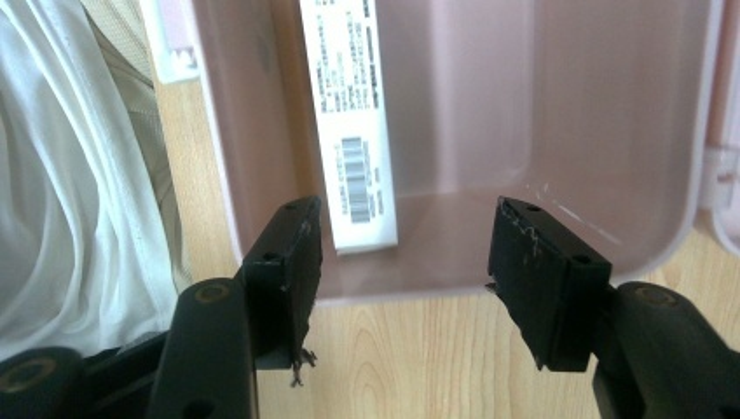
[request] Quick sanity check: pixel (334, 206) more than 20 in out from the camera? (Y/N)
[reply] N
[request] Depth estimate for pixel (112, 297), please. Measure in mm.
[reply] roughly 321 mm
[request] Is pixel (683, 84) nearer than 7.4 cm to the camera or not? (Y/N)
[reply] N
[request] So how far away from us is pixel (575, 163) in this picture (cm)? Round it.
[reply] roughly 20 cm
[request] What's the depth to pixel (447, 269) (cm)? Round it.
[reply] roughly 16 cm
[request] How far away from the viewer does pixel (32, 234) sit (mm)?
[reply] roughly 276 mm
